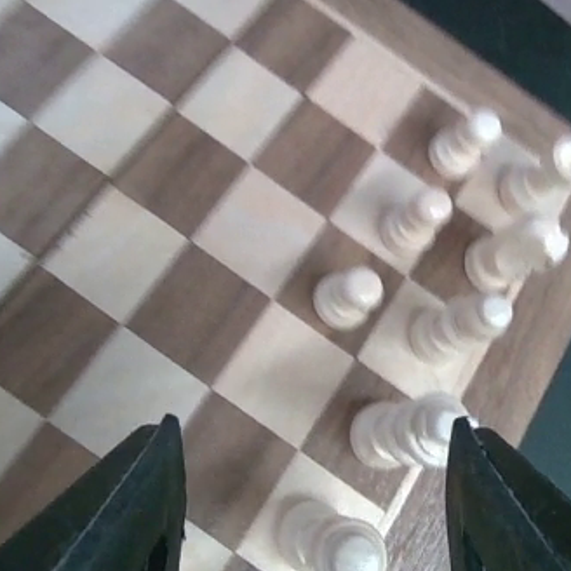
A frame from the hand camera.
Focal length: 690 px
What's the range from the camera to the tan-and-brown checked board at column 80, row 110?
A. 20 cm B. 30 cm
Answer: A. 20 cm
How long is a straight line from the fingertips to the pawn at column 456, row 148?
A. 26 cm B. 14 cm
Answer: B. 14 cm
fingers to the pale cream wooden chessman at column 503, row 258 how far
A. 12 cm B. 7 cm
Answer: A. 12 cm
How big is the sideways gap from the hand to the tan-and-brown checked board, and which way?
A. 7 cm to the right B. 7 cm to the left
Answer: B. 7 cm to the left
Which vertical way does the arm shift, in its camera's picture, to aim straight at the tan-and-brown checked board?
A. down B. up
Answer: B. up
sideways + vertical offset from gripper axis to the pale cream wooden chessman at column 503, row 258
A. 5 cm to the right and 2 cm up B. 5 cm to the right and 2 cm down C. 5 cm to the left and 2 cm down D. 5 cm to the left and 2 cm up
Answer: B. 5 cm to the right and 2 cm down
